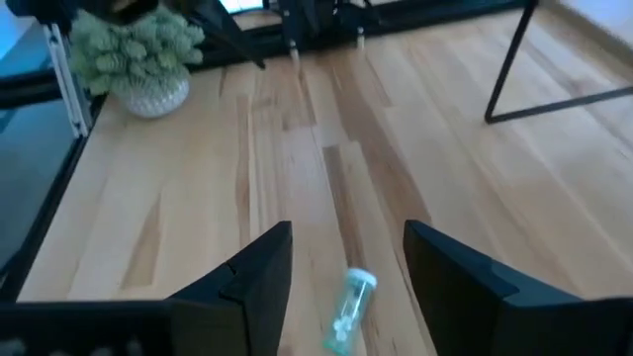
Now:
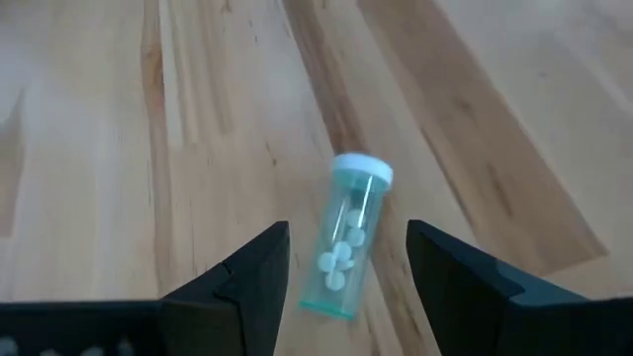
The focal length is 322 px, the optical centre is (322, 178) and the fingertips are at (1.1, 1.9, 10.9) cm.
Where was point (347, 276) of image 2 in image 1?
[348, 334]
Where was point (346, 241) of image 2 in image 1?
[349, 316]
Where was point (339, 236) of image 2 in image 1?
[345, 313]
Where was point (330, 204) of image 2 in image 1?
[342, 292]
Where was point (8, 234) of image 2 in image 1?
[150, 283]
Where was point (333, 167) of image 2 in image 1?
[345, 272]
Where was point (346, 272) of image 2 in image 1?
[347, 332]
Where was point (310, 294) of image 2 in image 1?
[327, 341]
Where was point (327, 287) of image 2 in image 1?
[337, 339]
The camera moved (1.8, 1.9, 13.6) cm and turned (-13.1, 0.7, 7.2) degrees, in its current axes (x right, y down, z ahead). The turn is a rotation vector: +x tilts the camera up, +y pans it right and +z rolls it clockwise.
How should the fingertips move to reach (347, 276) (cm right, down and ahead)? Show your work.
Match in image 1: (348, 334)
Lens distortion: small, but the shift is too small to rely on once the turn is undone
Depth by eye ≈ 12.8 cm
Right of the camera = (x - centre x) × depth / focal length = (347 - 322) × 12.8 / 322 = 1.0 cm
Down from the camera = (y - centre y) × depth / focal length = (276 - 178) × 12.8 / 322 = 3.9 cm
Offset = (right, down, depth) - fingertips = (1.0, 3.9, 12.8) - (1.1, 1.9, 10.9) = (-0.1, 2.0, 1.9) cm
Between the fingers? no
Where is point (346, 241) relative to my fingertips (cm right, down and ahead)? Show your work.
Match in image 1: (349, 316)
Lens distortion: small, but the shift is too small to rely on once the turn is undone
Depth by eye ≈ 13.1 cm
Right of the camera = (x - centre x) × depth / focal length = (346 - 322) × 13.1 / 322 = 1.0 cm
Down from the camera = (y - centre y) × depth / focal length = (241 - 178) × 13.1 / 322 = 2.6 cm
Offset = (right, down, depth) - fingertips = (1.0, 2.6, 13.1) - (1.1, 1.9, 10.9) = (-0.1, 0.7, 2.2) cm
Between the fingers? no
